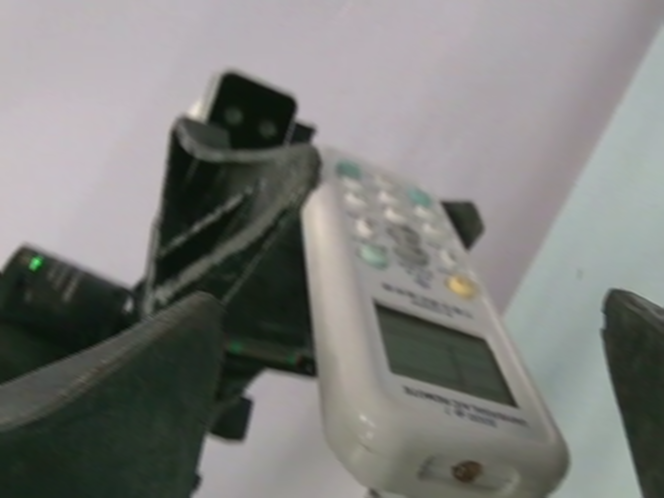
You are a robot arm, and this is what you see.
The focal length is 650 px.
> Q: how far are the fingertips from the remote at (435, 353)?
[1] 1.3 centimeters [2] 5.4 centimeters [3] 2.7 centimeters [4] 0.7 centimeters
[3] 2.7 centimeters
